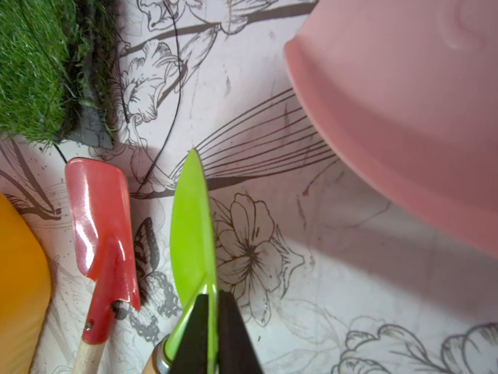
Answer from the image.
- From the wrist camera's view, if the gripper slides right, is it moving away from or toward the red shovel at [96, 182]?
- away from
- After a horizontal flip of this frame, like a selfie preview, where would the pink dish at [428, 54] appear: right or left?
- left
